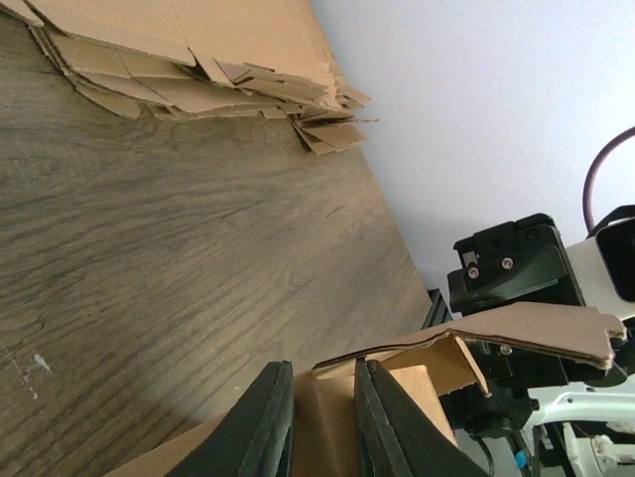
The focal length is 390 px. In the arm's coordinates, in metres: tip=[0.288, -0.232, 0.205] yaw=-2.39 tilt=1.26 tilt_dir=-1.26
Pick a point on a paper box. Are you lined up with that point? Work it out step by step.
Paper box: at (327, 447)
Spot straight below the gripper: (323, 383)
Gap right in the image ~ -0.002 m
Gap up in the image ~ -0.015 m
Image right, in the arm's axes = (cos(yaw), sin(yaw)) = (cos(-2.39), sin(-2.39)) = (-0.731, -0.683)
Image up, in the arm's axes = (-sin(yaw), cos(yaw)) = (0.683, -0.731)
Move = gap right * image right + gap up * image up = -0.002 * (-0.731, -0.683) + (-0.015) * (0.683, -0.731) = (-0.009, 0.012) m
Target = tip + move = (0.288, -0.232) + (-0.009, 0.012) = (0.279, -0.220) m
Distance to move = sqrt((-0.009)**2 + 0.012**2) = 0.015 m
Lined up (within 0.02 m)? 0.015 < 0.02, so yes
